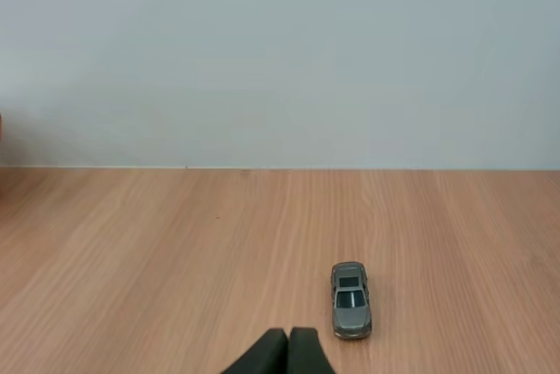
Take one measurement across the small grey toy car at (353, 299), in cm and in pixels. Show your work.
True size ≈ 2.5 cm
Edge pixels: (332, 301), (368, 299)
Apparent size = √((368 − 332)² + (301 − 299)²) = 36 px
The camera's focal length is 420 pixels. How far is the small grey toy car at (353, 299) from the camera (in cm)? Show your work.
Distance = focal length × true size ÷ apparent size = 420 × 2.5 ÷ 36 = 29.2 cm
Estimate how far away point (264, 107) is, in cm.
44.6
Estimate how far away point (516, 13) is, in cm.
39.1
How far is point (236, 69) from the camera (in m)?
0.424
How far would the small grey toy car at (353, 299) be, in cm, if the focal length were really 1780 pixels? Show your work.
Distance = focal length × true size ÷ apparent size = 1780 × 2.5 ÷ 36 = 123.6 cm
